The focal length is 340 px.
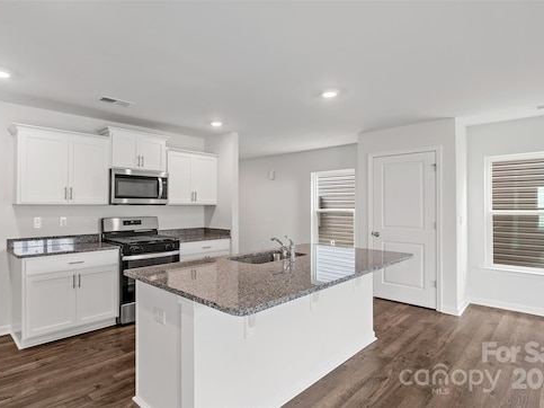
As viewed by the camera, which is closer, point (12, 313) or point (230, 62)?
point (230, 62)

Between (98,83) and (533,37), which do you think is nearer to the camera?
(533,37)

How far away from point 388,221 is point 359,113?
1597 mm

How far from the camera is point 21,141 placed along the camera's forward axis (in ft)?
9.96

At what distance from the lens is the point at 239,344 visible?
2.00 m

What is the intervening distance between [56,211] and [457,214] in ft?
14.9

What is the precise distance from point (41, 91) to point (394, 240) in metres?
4.36

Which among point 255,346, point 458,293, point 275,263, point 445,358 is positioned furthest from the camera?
point 458,293

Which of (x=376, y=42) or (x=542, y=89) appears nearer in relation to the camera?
(x=376, y=42)

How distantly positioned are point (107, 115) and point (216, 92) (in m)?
1.50

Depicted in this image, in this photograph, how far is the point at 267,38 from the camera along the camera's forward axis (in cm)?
213

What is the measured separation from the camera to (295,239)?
6.70 metres

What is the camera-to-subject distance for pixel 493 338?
11.8ft

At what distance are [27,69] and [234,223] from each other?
3.01 metres

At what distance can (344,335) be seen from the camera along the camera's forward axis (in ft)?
9.66

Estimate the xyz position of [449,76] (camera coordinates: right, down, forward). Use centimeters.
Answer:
(140, -102, 289)

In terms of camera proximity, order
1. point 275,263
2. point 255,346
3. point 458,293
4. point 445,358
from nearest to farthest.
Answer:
point 255,346 < point 275,263 < point 445,358 < point 458,293

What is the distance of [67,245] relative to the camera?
11.5ft

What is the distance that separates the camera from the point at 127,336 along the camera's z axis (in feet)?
10.7

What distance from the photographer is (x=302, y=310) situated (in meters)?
2.46

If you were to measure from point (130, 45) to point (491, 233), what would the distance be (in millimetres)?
4772

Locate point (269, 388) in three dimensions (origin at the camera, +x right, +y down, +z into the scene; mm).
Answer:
(-22, 1179, 2203)

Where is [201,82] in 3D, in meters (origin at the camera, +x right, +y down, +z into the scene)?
(-0.60, -1.02, 2.84)
